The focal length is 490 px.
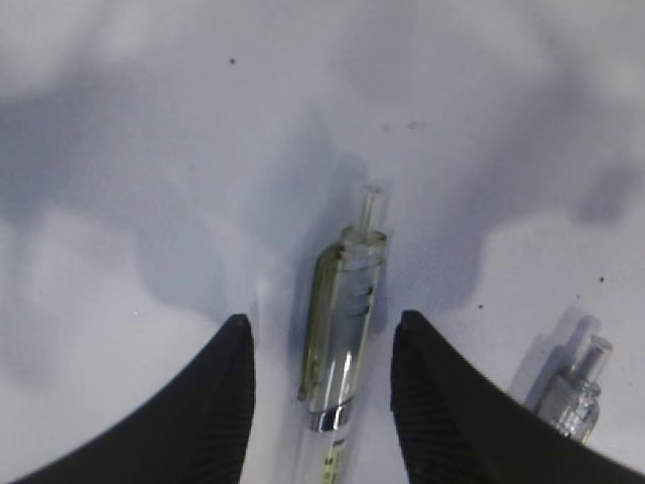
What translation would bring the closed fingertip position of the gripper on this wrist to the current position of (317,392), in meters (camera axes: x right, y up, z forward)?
(0.000, -0.018, 0.005)

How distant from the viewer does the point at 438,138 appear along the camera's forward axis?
11.6 cm

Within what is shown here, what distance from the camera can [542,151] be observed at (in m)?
0.12

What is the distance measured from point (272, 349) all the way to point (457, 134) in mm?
72

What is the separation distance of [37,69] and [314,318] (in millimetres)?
87

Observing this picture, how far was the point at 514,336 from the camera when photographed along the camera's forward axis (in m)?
0.13

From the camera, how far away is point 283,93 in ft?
0.37

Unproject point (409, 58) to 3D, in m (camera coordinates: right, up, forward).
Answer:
(0.019, 0.037, 0.111)

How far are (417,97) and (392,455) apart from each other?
9.7cm

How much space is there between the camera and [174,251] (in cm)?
12.5

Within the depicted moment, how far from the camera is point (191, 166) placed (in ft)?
0.39

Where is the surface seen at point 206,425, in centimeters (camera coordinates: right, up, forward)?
(-1.8, -3.1, 7.5)

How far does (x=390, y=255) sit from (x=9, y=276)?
9.8 centimetres

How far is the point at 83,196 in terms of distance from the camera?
0.12m

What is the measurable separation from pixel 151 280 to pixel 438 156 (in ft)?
0.26

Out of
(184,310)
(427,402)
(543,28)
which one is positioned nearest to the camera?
(427,402)

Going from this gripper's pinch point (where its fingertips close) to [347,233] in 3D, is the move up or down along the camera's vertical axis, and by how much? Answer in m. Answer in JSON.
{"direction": "up", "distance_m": 0.023}

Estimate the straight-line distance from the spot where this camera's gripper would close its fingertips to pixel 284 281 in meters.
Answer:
0.01

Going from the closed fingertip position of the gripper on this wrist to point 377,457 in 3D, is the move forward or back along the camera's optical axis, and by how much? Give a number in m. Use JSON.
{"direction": "forward", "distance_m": 0.019}

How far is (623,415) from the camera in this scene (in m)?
0.14

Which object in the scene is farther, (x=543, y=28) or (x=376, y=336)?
(x=376, y=336)

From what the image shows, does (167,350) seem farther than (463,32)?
Yes

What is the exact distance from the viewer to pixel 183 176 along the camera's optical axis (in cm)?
12.0

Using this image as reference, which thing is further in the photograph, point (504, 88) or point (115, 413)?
point (115, 413)

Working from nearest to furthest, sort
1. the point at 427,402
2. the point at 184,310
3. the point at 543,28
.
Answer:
the point at 427,402, the point at 543,28, the point at 184,310

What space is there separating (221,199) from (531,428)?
82 millimetres

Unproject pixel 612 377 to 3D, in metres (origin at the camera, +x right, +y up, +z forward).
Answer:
(0.076, -0.041, 0.132)
